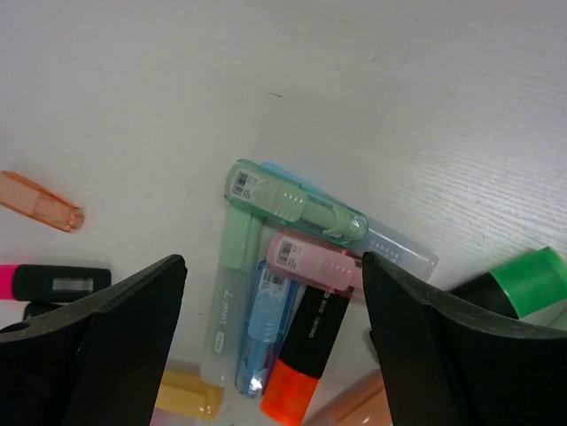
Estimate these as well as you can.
Q: Need depth of pixel <144, 374> from the camera.
A: 0.106 metres
Q: How far is pixel <23, 358> from me, looking through this camera?
A: 0.058 metres
Q: If I'm looking through this camera, how far away is pixel <298, 207>?
A: 0.193 metres
Q: Is pixel <35, 386> or is pixel <491, 64> the farther one from the camera?
A: pixel <491, 64>
Q: Tell me the distance between the camera and pixel <476, 92>.
A: 0.205 metres
